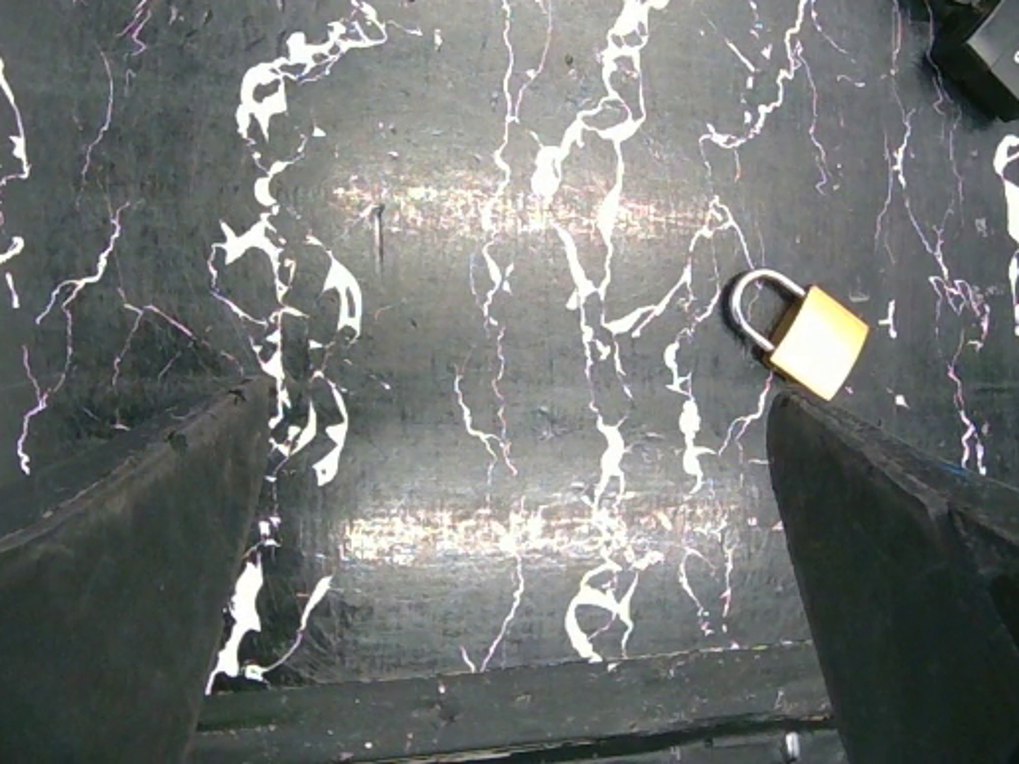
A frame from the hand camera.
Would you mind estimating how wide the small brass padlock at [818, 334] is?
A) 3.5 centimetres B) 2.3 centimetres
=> A
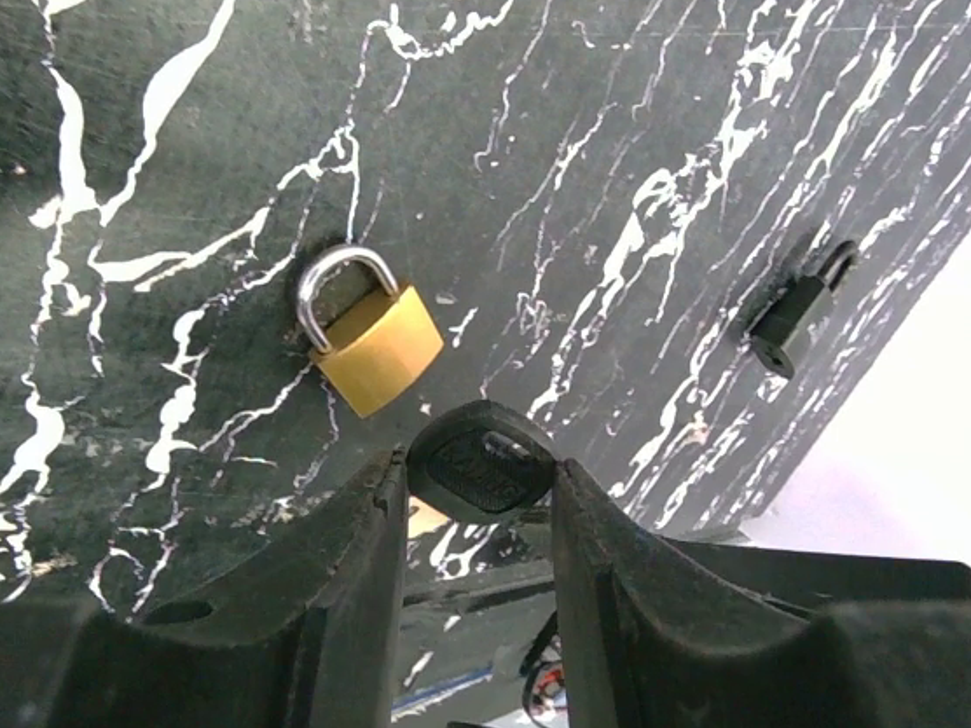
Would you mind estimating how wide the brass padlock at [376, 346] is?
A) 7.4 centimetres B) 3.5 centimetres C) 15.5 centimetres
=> B
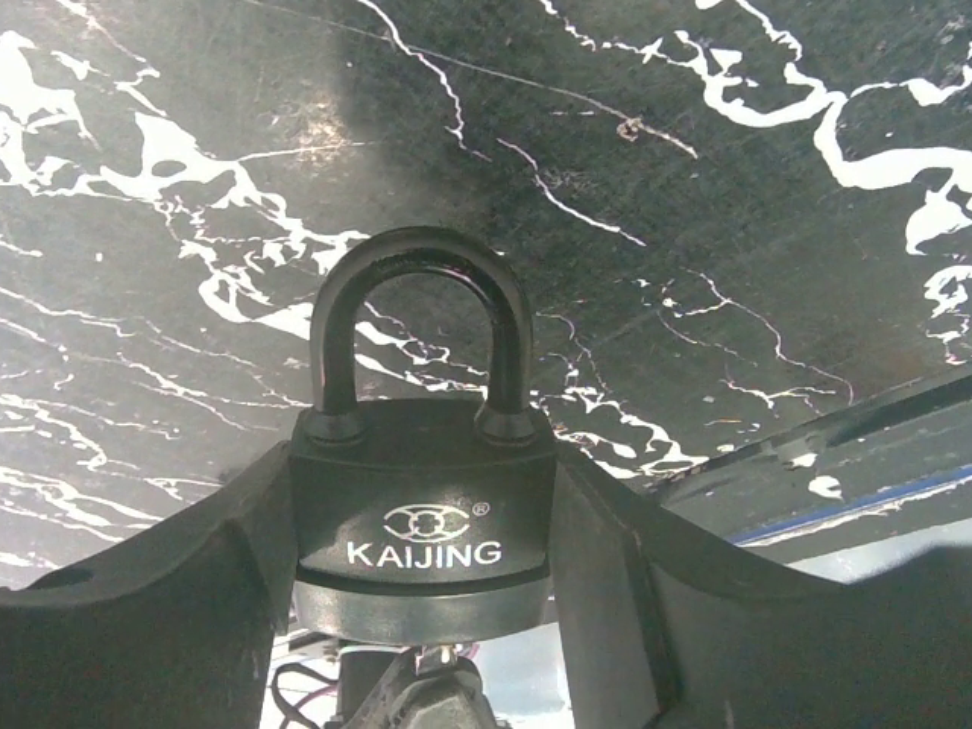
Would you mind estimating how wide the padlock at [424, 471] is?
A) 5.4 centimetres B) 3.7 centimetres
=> A
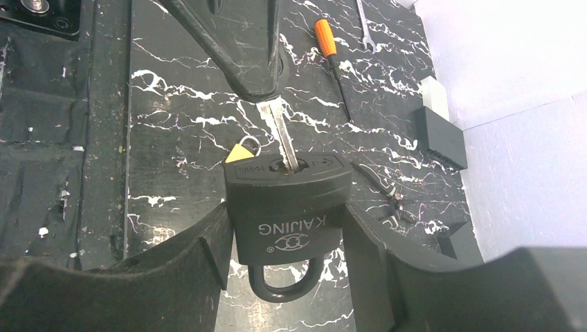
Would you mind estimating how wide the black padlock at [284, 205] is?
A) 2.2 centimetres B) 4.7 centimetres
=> B
